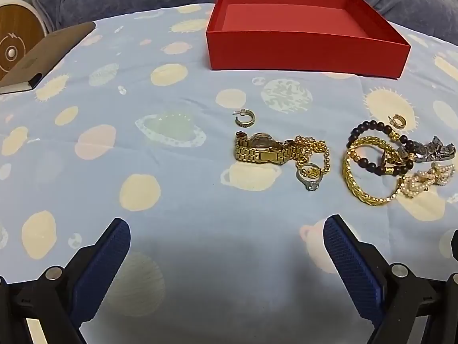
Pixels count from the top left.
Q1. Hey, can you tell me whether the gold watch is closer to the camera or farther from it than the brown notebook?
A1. closer

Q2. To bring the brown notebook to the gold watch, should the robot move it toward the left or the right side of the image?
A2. right

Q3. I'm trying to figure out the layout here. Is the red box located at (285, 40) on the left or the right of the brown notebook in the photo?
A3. right

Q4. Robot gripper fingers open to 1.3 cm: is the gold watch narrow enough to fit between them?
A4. no

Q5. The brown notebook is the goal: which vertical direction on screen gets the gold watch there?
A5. up

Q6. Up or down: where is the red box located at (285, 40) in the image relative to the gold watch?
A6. up

